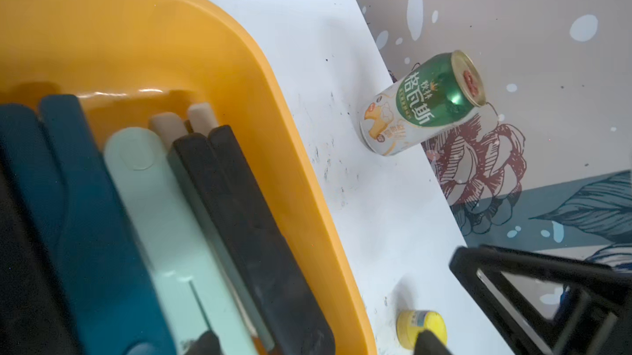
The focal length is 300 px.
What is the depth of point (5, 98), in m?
0.148
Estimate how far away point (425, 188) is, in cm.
39.3
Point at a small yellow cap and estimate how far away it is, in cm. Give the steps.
Position in the image: (411, 319)
Edge pixels: (396, 332), (445, 325)
Size in pixels = sqrt((445 - 396)^2 + (332 - 325)^2) = 49 px
True size: about 4.5 cm
Distance from the camera = focal length * true size / size in pixels = 300 * 4.5 / 49 = 27.6 cm
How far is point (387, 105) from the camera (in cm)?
30.1
